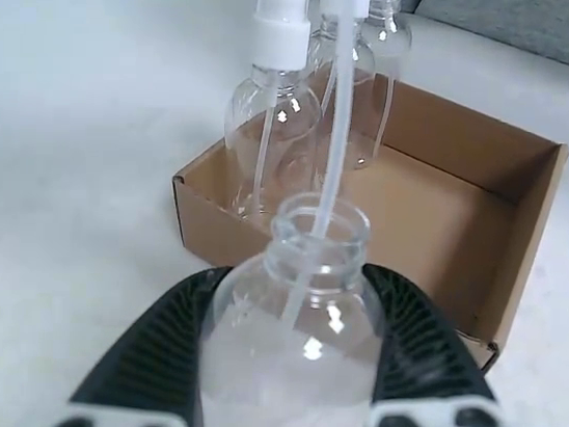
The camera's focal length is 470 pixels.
range to the cardboard box near 510,217	309 millimetres
more distant of the point at 54,382 / the point at 413,29	The point at 413,29
the point at 147,133 camera distance	338 millimetres
the point at 42,311 z distance from camera	235 millimetres
deeper object, the point at 226,175 vs the point at 26,157	The point at 26,157
the point at 42,311 to the cardboard box near 510,217 dist	283 millimetres
the point at 533,177 distance from viewpoint	290 millimetres
